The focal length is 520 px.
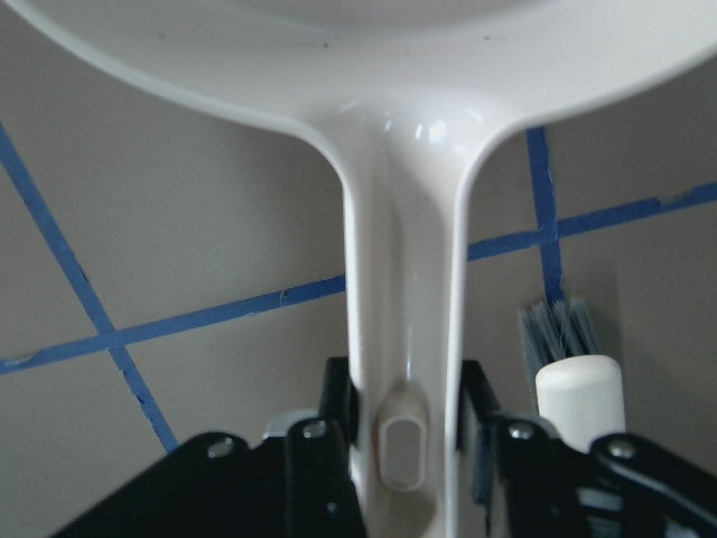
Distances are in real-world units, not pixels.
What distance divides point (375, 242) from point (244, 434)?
192 millimetres

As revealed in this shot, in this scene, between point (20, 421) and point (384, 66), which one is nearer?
point (384, 66)

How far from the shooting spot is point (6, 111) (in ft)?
0.74

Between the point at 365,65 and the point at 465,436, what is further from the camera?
the point at 365,65

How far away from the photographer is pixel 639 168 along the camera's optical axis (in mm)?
244

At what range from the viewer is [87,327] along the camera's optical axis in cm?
27.0

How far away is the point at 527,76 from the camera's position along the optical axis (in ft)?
0.50

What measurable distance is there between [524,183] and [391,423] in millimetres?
147

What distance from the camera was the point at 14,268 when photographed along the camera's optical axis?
254 mm

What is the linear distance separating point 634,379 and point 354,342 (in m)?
0.21

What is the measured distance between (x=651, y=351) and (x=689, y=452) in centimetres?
7.8

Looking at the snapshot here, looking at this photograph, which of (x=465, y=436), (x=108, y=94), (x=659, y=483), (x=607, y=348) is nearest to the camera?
(x=659, y=483)

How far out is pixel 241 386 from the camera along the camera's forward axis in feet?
0.94

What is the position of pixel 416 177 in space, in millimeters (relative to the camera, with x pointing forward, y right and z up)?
(152, 15, 26)

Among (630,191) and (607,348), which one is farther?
(607,348)

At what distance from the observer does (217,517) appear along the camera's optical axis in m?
0.10

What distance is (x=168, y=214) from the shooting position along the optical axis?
24.6 cm

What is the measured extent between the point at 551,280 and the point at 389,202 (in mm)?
145

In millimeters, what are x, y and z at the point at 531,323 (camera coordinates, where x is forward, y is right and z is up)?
(271, 88, -29)

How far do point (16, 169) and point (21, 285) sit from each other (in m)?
0.06

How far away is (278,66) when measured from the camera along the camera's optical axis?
15.8 centimetres

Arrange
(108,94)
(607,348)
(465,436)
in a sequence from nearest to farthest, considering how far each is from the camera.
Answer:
(465,436), (108,94), (607,348)

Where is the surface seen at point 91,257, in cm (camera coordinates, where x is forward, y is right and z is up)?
(25.3, -13.3, 0.5)
